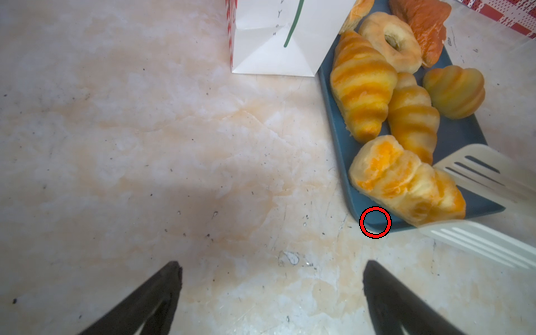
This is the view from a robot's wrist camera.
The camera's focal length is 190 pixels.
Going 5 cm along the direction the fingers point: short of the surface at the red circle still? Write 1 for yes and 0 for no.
1
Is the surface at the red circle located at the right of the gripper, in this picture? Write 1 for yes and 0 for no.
1
